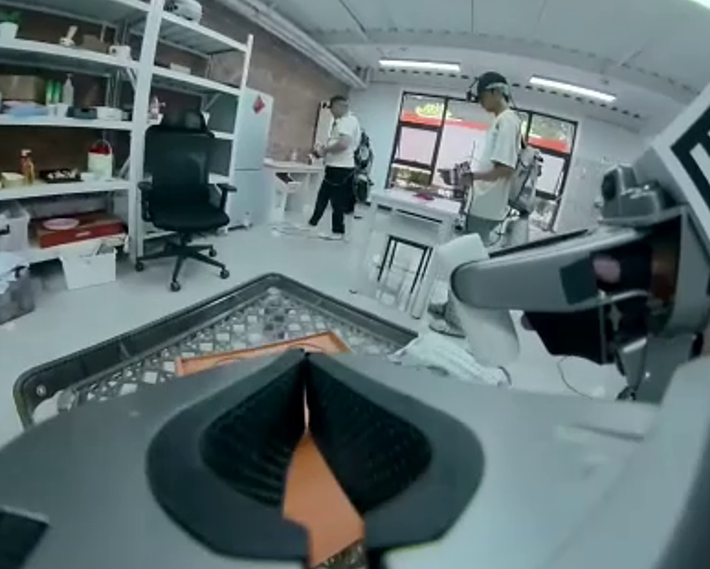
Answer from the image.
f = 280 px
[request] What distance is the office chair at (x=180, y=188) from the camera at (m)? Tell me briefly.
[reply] About 1.62 m.
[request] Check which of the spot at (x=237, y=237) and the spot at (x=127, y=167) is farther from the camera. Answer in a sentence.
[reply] I think the spot at (x=237, y=237).
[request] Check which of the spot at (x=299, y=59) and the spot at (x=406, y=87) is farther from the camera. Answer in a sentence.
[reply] The spot at (x=406, y=87) is further.
